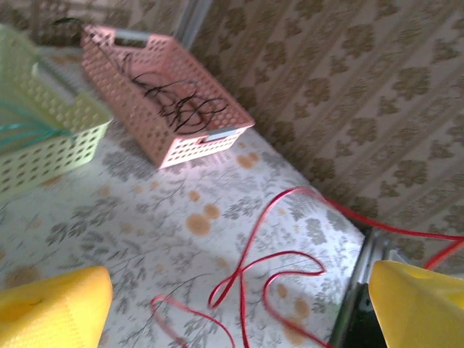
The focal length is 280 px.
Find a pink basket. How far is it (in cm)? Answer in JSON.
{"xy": [162, 56], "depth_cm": 64.3}
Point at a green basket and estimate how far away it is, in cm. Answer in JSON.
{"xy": [31, 86], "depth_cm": 40.0}
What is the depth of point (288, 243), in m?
0.506
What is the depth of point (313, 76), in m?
0.668
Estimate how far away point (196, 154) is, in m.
0.511
